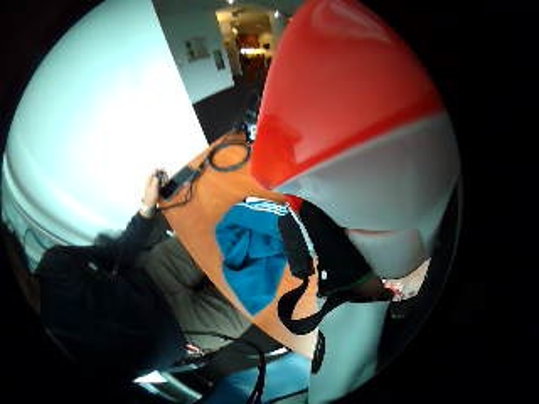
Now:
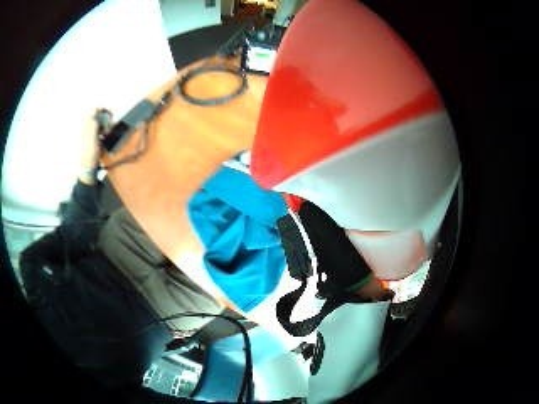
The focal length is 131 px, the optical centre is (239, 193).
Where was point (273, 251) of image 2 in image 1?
[270, 259]
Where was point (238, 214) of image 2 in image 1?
[245, 232]
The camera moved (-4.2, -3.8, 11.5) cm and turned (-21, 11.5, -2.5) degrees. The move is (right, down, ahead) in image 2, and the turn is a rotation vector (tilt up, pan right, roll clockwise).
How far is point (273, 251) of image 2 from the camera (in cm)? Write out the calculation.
Match in image 1: (270, 259)
Lens distortion: too large to triangulate
Estimated depth: about 15.7 cm
